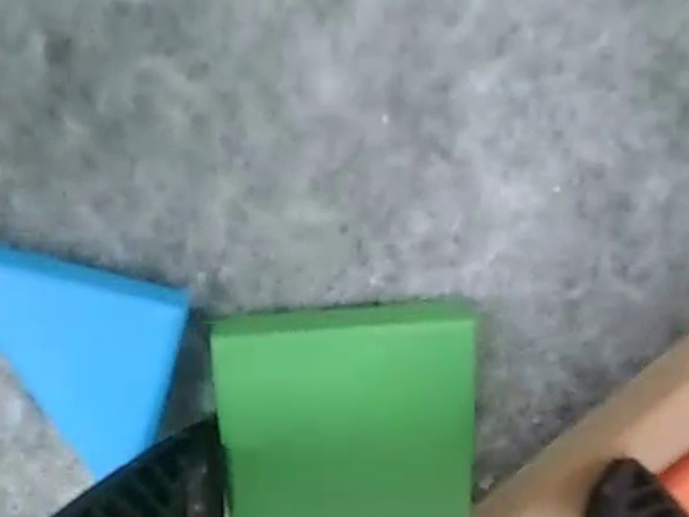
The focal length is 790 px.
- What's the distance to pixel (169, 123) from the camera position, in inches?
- roughly 4.1 in
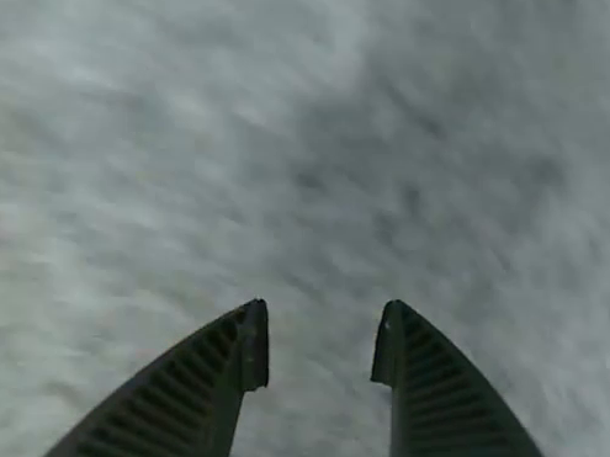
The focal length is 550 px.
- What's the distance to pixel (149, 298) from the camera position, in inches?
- roughly 6.1 in
